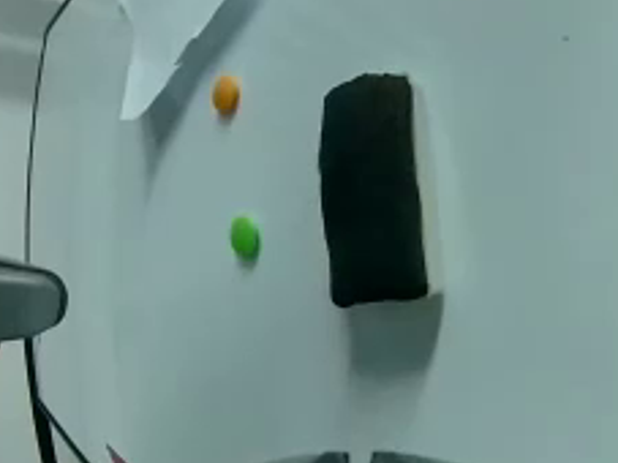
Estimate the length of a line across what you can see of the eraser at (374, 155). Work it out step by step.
Physical size ≈ 11.1 cm
Edge pixels: (367, 74), (388, 304)
Size in the image = √((388 − 367)² + (304 − 74)²) = 231 px
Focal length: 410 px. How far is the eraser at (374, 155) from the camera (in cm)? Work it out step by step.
Distance = focal length × physical size / size in the image = 410 × 11.1 / 231 = 19.7 cm
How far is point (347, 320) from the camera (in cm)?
24.1
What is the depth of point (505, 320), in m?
0.18
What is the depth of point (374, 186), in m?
0.19
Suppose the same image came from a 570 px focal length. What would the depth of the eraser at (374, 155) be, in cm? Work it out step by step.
Distance = focal length × physical size / size in the image = 570 × 11.1 / 231 = 27.4 cm
